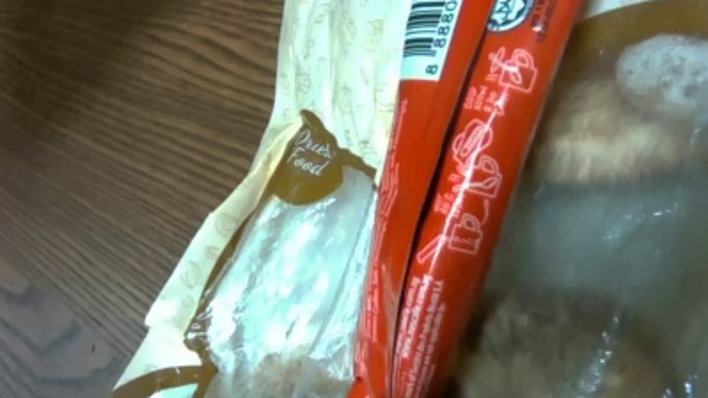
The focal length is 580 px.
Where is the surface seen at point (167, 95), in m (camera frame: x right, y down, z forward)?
(-0.060, -0.034, 0.197)

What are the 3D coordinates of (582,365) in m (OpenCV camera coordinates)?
(0.033, 0.024, 0.079)

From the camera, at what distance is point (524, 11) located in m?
0.083

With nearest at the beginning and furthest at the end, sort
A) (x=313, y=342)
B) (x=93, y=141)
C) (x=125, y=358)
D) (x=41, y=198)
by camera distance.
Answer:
1. (x=313, y=342)
2. (x=125, y=358)
3. (x=93, y=141)
4. (x=41, y=198)

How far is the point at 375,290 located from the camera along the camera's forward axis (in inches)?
3.70

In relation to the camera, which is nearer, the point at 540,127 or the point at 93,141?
the point at 540,127

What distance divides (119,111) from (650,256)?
0.189m

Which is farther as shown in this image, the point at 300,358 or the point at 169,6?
the point at 169,6

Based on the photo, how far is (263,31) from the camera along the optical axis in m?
0.171

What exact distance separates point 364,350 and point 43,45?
22.8 centimetres

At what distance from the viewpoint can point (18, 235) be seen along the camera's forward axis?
255 mm

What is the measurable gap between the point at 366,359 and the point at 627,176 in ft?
0.163

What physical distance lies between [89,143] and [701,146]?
211 mm

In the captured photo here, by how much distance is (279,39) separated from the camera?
151 mm

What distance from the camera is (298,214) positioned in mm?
133

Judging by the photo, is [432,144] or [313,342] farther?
[313,342]

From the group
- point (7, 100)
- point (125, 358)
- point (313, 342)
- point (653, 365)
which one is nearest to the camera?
point (653, 365)

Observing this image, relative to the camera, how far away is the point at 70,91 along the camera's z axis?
240 mm

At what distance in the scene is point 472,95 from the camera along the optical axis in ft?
0.280

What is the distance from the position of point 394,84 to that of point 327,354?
0.055m

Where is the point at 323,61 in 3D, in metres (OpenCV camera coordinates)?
(-0.006, -0.031, 0.134)

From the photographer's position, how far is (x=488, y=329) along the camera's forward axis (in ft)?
0.286
